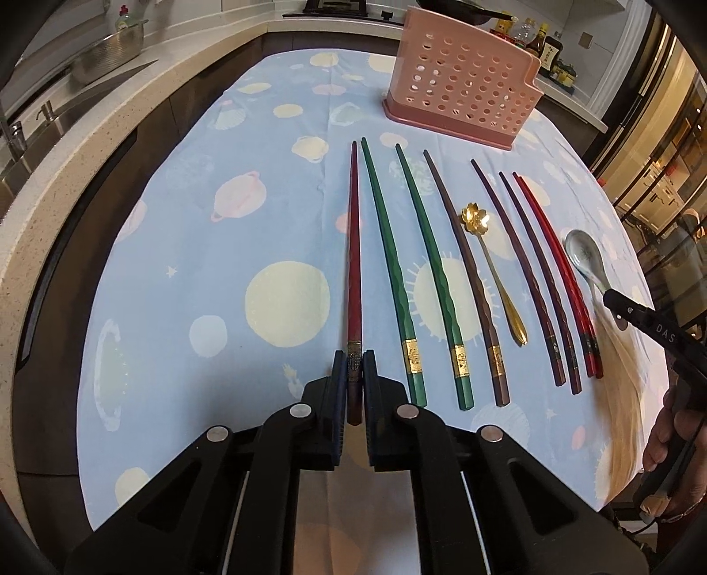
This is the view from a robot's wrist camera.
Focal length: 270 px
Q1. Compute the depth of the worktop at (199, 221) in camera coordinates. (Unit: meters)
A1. around 0.173 meters

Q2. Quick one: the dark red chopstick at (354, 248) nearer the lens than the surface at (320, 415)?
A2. no

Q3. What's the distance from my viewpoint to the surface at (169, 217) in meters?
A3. around 0.172 meters

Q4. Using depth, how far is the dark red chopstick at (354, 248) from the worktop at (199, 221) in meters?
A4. around 0.116 meters

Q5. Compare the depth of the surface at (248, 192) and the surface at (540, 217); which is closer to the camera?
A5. the surface at (248, 192)

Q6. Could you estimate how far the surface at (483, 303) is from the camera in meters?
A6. around 0.170 meters

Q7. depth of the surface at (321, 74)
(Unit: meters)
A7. around 0.325 meters

